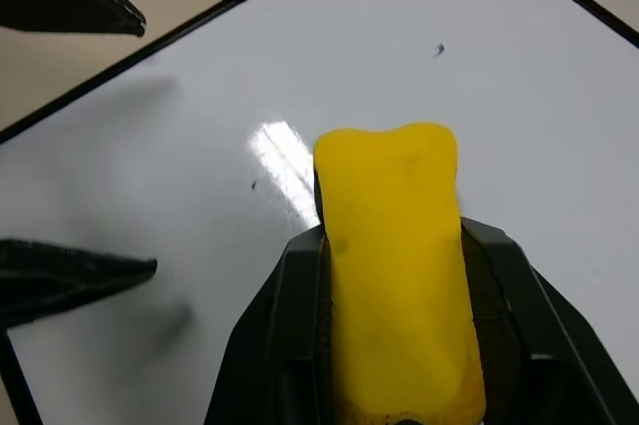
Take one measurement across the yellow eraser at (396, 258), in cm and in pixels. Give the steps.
Real span ≈ 6.0 cm
Opposite edges: (385, 131), (412, 420)
Apparent span = √((412 - 385)² + (420 - 131)²) = 290 px
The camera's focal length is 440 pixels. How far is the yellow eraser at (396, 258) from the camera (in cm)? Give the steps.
Distance from the camera = focal length · real span / apparent span = 440 · 6.0 / 290 = 9.1 cm
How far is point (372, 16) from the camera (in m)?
0.151
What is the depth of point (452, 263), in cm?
8.7
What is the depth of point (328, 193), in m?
0.094
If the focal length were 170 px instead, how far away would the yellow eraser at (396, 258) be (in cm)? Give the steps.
Distance from the camera = focal length · real span / apparent span = 170 · 6.0 / 290 = 3.5 cm
